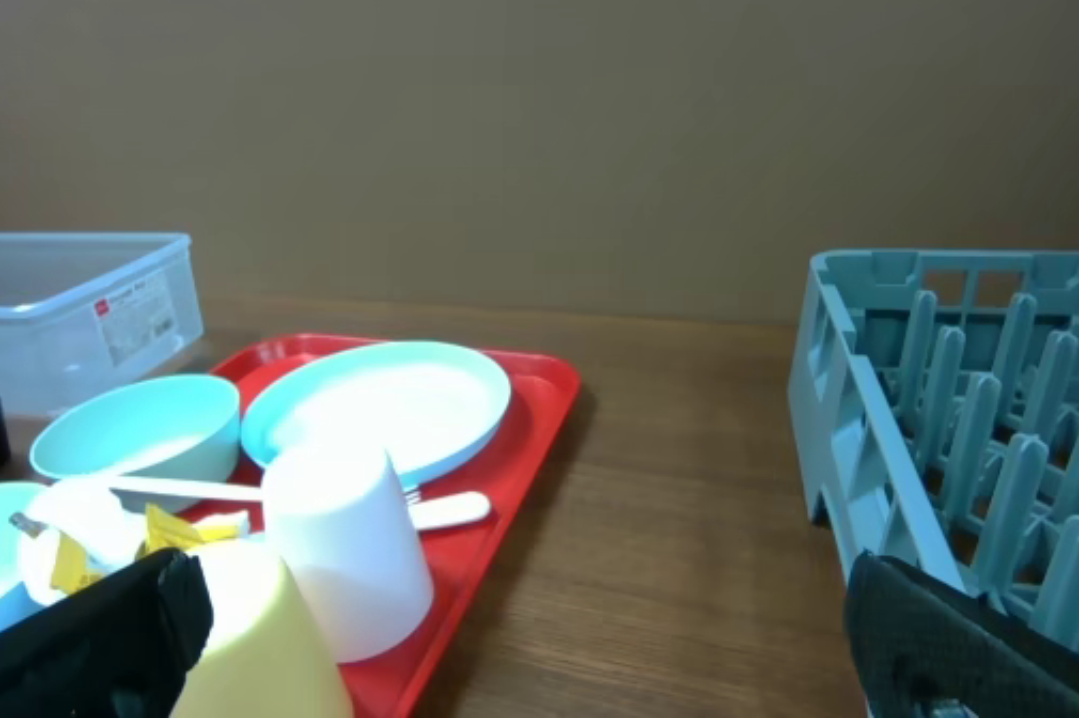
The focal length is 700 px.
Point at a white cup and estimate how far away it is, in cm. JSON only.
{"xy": [336, 522], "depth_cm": 28.9}
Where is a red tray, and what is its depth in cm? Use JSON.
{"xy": [385, 682], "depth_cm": 30.1}
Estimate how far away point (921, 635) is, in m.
0.079
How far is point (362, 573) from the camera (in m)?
0.299
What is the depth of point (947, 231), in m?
0.541
